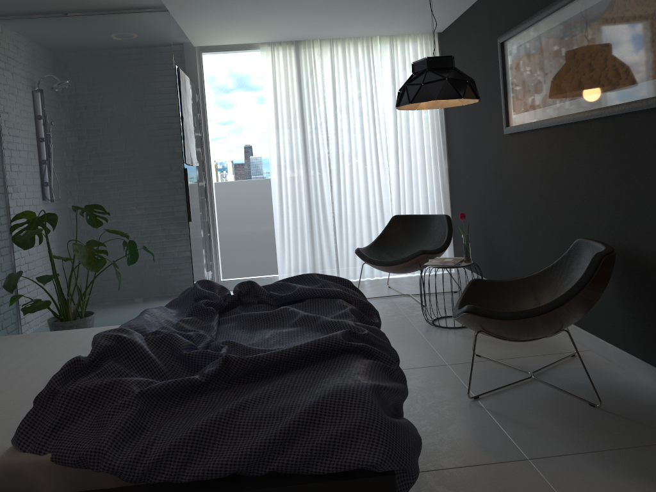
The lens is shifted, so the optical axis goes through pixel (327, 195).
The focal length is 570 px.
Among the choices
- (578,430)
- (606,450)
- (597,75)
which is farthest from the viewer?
(597,75)

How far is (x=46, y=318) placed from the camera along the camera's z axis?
179 inches

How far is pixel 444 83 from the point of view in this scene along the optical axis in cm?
375

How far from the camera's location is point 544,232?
3806 millimetres

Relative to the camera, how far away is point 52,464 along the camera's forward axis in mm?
1555

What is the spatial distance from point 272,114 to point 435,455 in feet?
13.5

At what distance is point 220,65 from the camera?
19.1 ft

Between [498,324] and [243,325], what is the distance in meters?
1.19

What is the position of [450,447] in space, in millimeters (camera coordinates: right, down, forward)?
(498, 1028, 2309)

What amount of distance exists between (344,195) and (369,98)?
1029 millimetres

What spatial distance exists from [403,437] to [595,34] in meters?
2.40

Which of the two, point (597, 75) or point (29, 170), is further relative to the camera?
point (29, 170)

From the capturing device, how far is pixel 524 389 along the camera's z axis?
2.82m

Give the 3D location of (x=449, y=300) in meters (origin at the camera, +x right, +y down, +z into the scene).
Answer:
(1.02, 0.88, 4.74)

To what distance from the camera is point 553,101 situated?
3.52 meters

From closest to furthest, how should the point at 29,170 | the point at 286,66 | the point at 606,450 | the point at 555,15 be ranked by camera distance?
1. the point at 606,450
2. the point at 555,15
3. the point at 29,170
4. the point at 286,66

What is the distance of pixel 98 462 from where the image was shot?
1504mm

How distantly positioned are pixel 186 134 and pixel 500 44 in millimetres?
2608

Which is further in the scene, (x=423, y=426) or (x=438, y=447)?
(x=423, y=426)

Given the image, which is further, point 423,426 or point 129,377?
point 423,426

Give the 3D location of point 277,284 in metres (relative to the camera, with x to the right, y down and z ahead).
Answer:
(-0.25, 0.44, 2.79)

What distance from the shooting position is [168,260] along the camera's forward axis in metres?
4.60

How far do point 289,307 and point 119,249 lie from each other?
2.60m
